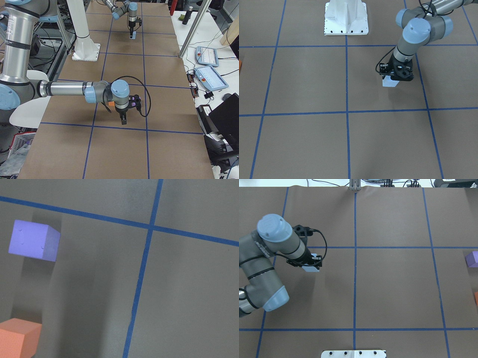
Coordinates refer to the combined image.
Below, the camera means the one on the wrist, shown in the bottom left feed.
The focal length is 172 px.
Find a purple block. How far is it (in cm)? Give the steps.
Position in the image: (34, 240)
Edges: (31, 257), (38, 223)
Apparent span = √((38 - 31)² + (257 - 223)²) = 35 px
Physical span ≈ 6.1 cm
Distance from the camera = focal length × physical span / apparent span = 172 × 6.1 / 35 = 30.0 cm
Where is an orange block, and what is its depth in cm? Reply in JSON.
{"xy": [18, 335], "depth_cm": 28.7}
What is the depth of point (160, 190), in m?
0.360
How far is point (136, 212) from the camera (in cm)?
35.9
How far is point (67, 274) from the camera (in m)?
0.355
